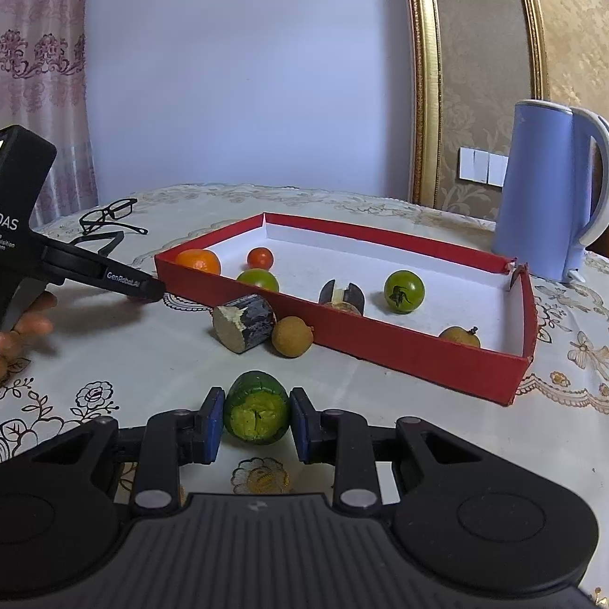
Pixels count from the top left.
[request] One person says the blue kettle seen at (545, 227) is left of the brown fruit seen at (293, 337) in the camera view; another says right. Which word did the mistaken person use: left or right?
[reply] left
[request] Measuring horizontal pixel position from the image's left edge, is the blue kettle seen at (545, 227) nearer to that edge than the brown fruit seen at (293, 337)?
[reply] no
[request] With y pointing up, when moving the mouse from the blue kettle seen at (545, 227) to the brown fruit seen at (293, 337), is the vertical offset positive or negative?
[reply] negative
[request] With a dark bar growing down from the image's top, would the blue kettle seen at (545, 227) stay uncovered longer than the brown fruit seen at (293, 337)?
[reply] no
[request] If the red box seen at (490, 375) were pushed to the left in the image, would it end up nearer the photo's centre?
[reply] yes
